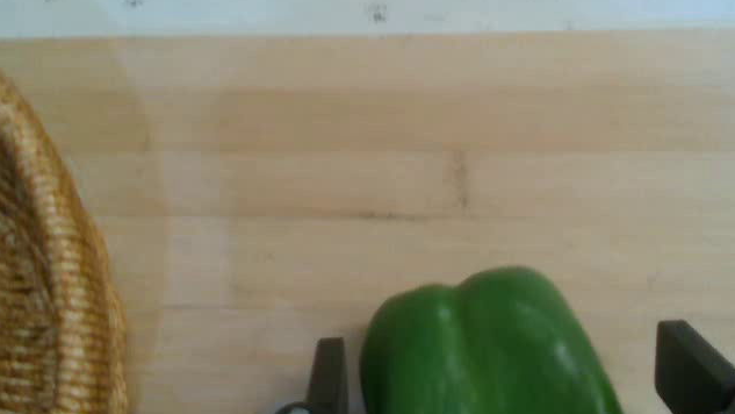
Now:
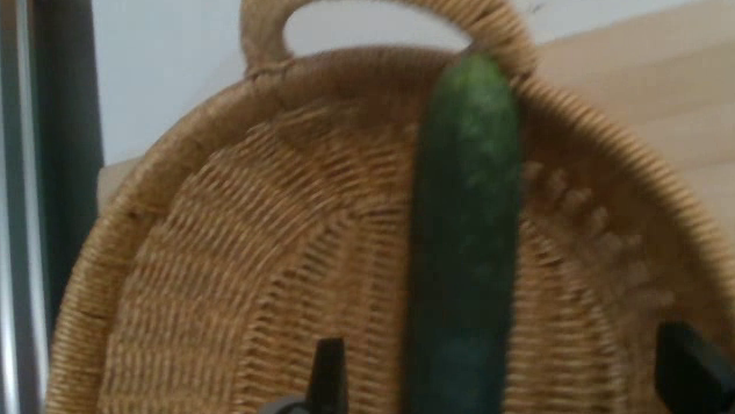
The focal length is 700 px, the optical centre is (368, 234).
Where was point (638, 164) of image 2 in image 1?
[26, 178]
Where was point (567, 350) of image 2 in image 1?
[6, 396]
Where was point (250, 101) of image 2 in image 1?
out of view
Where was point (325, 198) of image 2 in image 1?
out of view
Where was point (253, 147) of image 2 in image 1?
out of view
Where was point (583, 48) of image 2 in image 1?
[139, 61]
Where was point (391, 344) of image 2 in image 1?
out of view
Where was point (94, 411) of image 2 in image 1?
out of view
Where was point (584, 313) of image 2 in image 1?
[39, 355]
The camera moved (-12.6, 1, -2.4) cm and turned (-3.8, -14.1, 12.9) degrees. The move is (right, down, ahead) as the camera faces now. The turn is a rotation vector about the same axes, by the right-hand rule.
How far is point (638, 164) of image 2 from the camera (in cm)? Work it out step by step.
In image 1: (26, 178)
Lens distortion: small
Without the rotation = (26, 178) rotated by (3.8, 14.1, -12.9) degrees = (209, 191)
Disparity in x = 209 - 638 = -429 px
Pixels from centre = 209 - 368 = -159 px
Depth = (focal length × move right - pixels from centre × move ahead) / disparity = (700 × (-12.6) - (-159) × (-2.4)) / (-429) = (-8820 - 381.6) / (-429) = -9201.6 / (-429) = 21.4 cm
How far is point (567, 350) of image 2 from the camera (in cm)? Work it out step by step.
In image 1: (6, 396)
Lens distortion: small
Without the rotation = (6, 396) rotated by (3.8, 14.1, -12.9) degrees = (240, 388)
Disparity in x = 240 - 567 = -327 px
Pixels from centre = 240 - 368 = -128 px
Depth = (focal length × move right - pixels from centre × move ahead) / disparity = (700 × (-12.6) - (-128) × (-2.4)) / (-327) = (-8820 - 307.2) / (-327) = -9127.2 / (-327) = 27.9 cm
